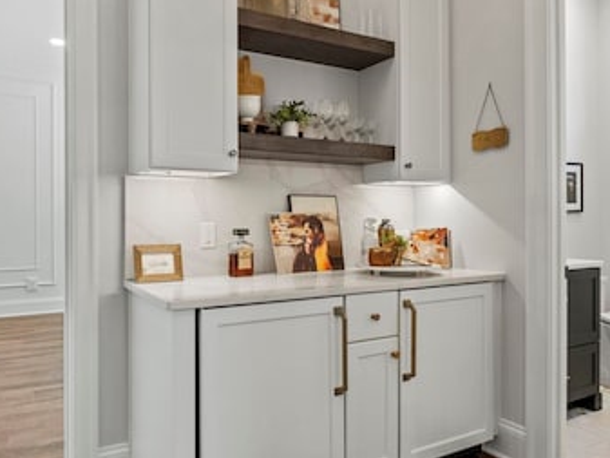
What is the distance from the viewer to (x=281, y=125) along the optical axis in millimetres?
2292

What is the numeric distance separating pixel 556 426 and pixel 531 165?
3.74ft

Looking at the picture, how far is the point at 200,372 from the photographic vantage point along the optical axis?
5.29 ft

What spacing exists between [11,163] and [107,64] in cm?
403

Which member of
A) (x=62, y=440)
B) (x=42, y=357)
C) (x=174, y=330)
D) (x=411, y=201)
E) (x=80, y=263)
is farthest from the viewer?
(x=42, y=357)

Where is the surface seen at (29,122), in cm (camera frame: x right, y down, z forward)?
(-313, -121, 524)

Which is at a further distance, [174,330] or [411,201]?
[411,201]

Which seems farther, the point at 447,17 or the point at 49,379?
the point at 49,379

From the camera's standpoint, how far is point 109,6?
194 cm

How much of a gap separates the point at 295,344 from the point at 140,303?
63 cm

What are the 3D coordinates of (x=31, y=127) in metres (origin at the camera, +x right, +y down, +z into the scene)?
(-3.12, -1.16, 5.26)

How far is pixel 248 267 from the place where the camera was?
2228 millimetres

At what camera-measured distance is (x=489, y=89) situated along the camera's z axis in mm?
2429

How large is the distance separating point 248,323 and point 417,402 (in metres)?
0.90

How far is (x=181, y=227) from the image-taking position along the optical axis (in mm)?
2164

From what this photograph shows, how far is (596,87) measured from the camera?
3932 mm

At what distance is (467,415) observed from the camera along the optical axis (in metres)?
2.33

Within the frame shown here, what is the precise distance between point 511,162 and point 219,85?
4.56 ft

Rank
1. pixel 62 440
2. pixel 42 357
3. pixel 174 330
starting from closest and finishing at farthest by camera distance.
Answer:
pixel 174 330 → pixel 62 440 → pixel 42 357

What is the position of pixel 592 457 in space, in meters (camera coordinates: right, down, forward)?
(1.32, 1.05, 2.44)

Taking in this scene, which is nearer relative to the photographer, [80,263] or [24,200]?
[80,263]

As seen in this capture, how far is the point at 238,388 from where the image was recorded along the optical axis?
1681 mm

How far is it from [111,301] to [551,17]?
2.25 m
